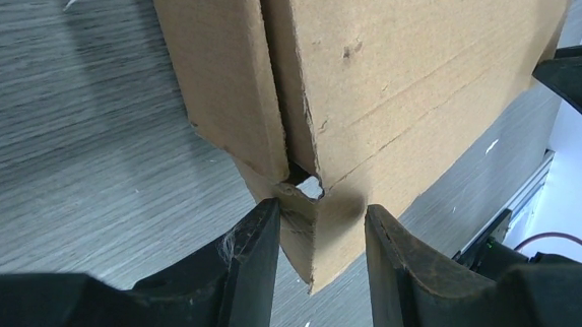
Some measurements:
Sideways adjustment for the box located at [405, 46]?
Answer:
1.2 in right
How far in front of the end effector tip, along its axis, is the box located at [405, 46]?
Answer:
1.4 in
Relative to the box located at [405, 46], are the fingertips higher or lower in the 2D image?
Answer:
lower
